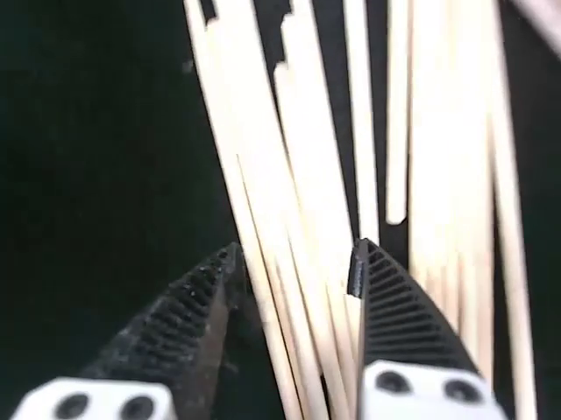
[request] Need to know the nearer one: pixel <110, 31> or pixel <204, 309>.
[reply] Pixel <204, 309>
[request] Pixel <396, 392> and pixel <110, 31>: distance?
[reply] Roughly 142 millimeters
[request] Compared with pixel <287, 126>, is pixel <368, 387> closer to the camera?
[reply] Yep
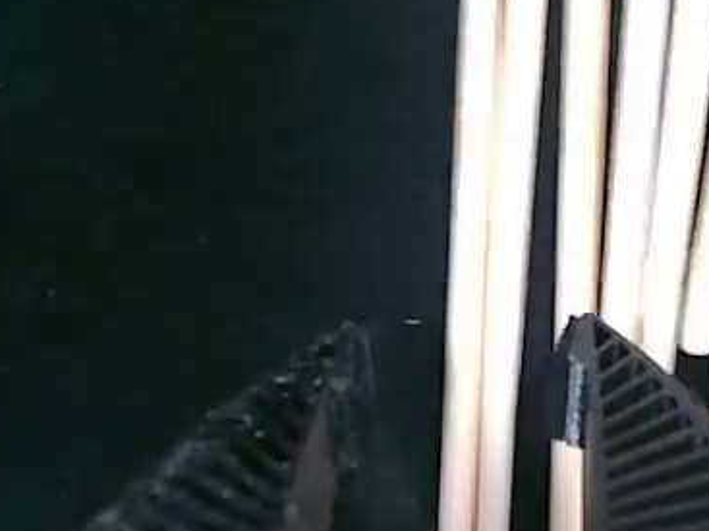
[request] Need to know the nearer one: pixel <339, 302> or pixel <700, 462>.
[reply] Pixel <700, 462>
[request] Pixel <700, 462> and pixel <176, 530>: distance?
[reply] Roughly 59 millimeters
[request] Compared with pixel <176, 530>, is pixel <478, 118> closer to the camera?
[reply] Nope
